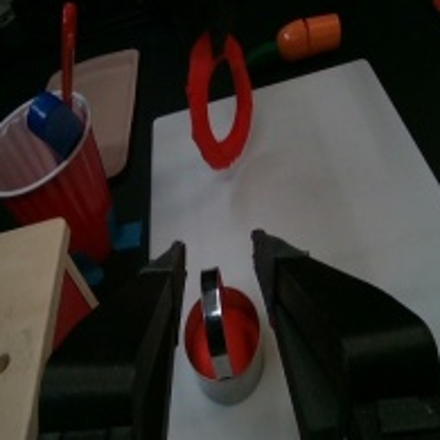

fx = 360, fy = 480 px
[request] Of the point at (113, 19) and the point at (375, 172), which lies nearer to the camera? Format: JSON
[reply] {"answer": "point at (375, 172)"}
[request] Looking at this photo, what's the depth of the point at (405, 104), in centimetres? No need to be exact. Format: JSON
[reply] {"answer_cm": 39}
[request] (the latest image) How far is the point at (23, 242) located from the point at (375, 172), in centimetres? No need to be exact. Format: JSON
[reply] {"answer_cm": 31}
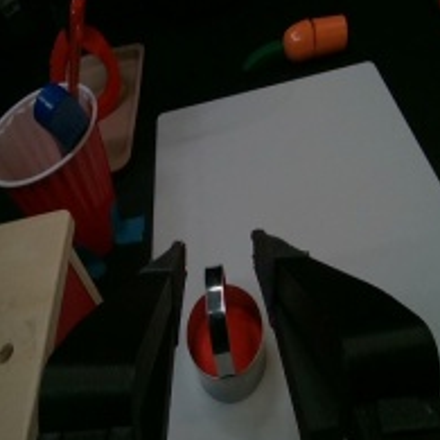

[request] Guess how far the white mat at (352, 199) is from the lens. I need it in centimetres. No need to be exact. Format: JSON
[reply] {"answer_cm": 34}
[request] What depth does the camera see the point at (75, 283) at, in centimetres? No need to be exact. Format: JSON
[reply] {"answer_cm": 25}
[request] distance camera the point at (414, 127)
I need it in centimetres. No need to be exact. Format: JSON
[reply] {"answer_cm": 38}
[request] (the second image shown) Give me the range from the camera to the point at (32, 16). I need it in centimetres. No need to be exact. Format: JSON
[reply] {"answer_cm": 68}
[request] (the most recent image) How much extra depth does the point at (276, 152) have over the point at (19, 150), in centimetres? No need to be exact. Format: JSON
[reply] {"answer_cm": 6}
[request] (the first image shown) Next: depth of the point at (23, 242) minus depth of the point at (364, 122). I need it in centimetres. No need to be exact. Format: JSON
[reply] {"answer_cm": -15}
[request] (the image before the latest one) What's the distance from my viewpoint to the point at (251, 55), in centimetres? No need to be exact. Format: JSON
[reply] {"answer_cm": 45}
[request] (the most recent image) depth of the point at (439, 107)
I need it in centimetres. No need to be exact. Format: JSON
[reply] {"answer_cm": 38}
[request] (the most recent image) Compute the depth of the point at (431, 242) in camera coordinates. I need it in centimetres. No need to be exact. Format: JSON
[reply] {"answer_cm": 31}
